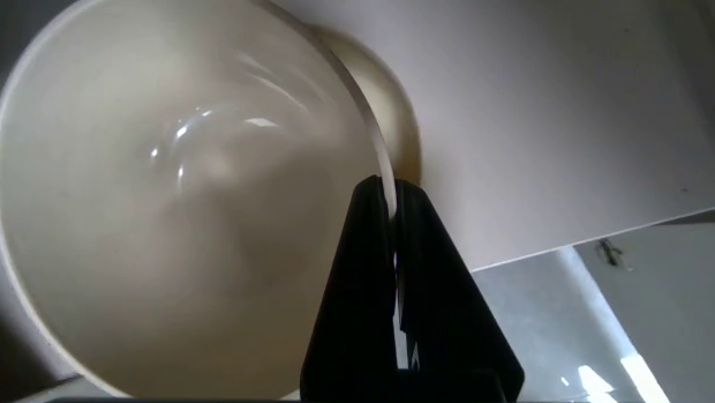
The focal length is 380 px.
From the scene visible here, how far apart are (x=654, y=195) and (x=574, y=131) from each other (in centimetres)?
4.0

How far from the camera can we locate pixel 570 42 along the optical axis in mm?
168

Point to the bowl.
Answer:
(189, 191)

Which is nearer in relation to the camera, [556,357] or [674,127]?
[674,127]

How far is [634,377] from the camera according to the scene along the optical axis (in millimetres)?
508

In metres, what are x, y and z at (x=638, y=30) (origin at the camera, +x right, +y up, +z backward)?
(0.121, 0.074, -0.161)

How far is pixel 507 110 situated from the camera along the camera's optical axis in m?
0.173

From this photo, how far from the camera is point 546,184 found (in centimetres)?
16.4

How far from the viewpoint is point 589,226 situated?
157mm

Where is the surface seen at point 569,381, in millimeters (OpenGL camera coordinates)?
(299, -254, -528)

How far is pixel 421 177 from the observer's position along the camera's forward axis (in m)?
0.181

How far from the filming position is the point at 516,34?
176mm

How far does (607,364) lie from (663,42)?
0.512 m

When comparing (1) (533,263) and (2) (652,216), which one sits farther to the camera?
(1) (533,263)

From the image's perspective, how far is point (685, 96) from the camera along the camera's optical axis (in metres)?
0.153

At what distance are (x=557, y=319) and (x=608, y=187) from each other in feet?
1.493

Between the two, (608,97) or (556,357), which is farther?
(556,357)

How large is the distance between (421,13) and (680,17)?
0.358ft
